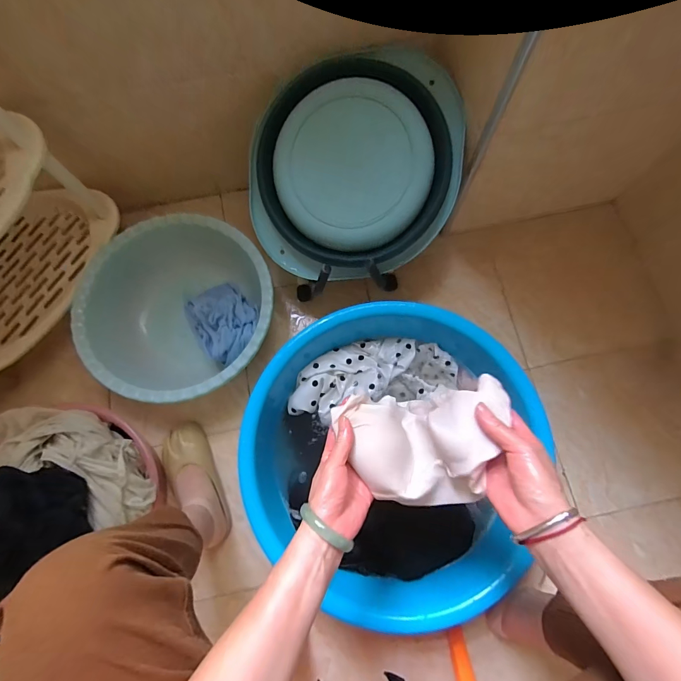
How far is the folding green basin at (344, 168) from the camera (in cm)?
64.8
